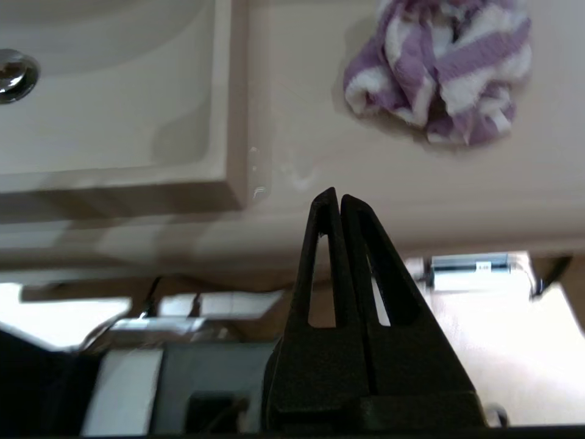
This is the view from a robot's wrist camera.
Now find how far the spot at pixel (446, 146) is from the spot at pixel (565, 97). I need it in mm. 126 mm.
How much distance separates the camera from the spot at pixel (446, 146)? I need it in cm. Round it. 34 cm.
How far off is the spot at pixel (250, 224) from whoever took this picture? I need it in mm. 336 mm.
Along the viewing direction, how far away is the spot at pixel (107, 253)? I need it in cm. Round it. 34 cm.
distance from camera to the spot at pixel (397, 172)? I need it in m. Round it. 0.34 m.
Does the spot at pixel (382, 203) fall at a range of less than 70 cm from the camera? Yes.
